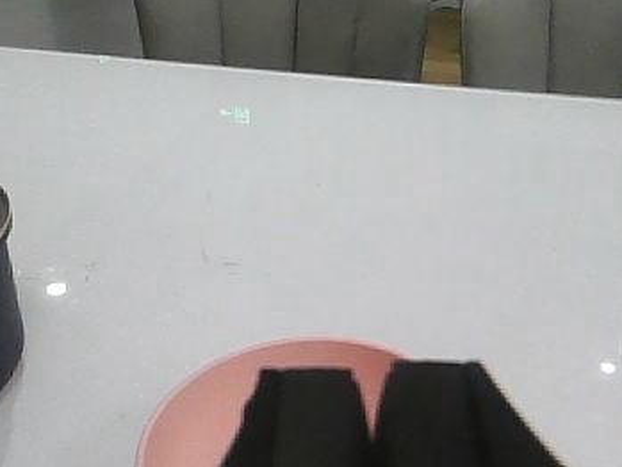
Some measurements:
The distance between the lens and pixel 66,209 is sixty-eight centimetres.
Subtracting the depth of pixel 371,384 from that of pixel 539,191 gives twenty-six centimetres.
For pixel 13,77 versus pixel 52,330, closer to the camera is pixel 52,330.
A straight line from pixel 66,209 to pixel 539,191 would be thirty-seven centimetres long.
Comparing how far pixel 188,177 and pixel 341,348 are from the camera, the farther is pixel 188,177.
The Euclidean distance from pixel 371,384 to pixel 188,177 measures thirty-six centimetres.
